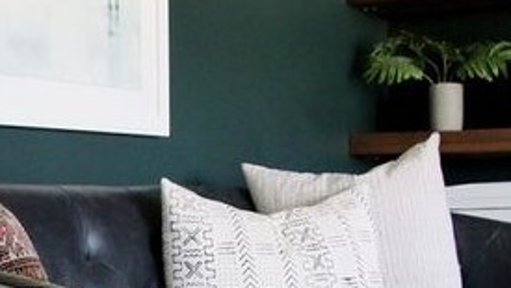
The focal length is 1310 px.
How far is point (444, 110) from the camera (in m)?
4.19
